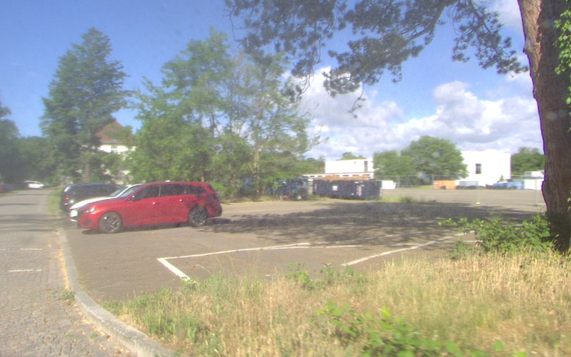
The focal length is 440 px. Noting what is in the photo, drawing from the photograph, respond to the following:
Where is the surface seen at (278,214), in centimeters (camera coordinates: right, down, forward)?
(-31, 139, 1760)

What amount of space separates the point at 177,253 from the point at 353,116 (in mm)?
6628

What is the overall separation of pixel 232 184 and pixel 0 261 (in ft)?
67.6

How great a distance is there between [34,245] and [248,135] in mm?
22809

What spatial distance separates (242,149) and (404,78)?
1459 centimetres

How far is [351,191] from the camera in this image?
36.3 m

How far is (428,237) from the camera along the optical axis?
35.5 ft

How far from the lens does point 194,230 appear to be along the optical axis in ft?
42.2

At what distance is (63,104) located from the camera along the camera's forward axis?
76473 millimetres

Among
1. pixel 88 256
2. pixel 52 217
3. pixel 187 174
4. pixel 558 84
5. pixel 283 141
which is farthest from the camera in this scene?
pixel 283 141

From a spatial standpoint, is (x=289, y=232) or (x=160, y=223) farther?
(x=160, y=223)

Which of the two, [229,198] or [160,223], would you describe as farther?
[229,198]

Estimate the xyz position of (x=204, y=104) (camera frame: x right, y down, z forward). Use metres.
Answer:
(-4.48, -3.90, 23.69)

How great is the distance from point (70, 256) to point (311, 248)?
16.4 ft

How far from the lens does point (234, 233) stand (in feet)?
39.5

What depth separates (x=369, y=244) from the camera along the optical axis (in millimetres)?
9913

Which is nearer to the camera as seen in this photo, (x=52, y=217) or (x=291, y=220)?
(x=291, y=220)

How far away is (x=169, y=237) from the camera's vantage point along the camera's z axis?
37.7ft

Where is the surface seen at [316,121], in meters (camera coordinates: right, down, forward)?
(2.13, -3.79, 30.80)

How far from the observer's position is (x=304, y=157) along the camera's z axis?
26186mm

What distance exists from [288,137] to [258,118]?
2865mm

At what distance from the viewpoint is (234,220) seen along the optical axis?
614 inches

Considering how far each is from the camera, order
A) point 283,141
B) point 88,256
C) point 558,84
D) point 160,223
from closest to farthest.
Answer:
point 558,84
point 88,256
point 160,223
point 283,141
